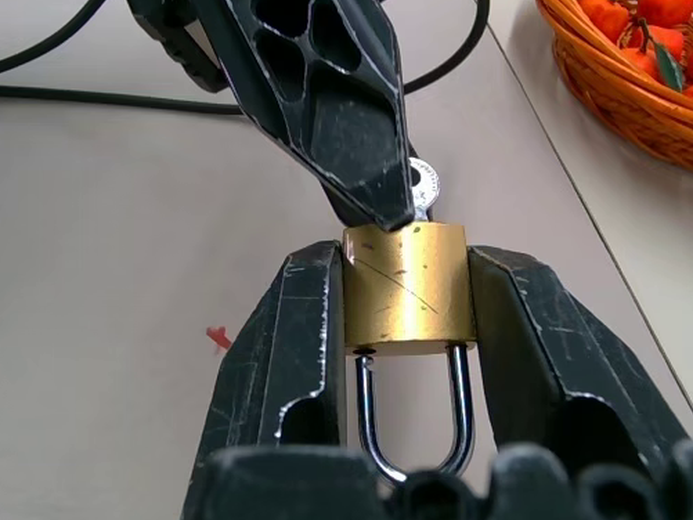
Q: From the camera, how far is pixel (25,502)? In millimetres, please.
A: ~180 mm
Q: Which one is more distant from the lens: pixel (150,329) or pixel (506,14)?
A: pixel (506,14)
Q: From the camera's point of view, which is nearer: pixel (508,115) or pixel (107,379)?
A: pixel (107,379)
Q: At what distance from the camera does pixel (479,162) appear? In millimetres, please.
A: ~313 mm
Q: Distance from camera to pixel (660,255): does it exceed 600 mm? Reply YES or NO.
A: NO
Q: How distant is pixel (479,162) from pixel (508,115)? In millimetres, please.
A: ~51 mm
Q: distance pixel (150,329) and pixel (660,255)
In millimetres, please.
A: ~275 mm
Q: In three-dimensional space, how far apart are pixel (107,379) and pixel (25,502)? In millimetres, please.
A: ~44 mm
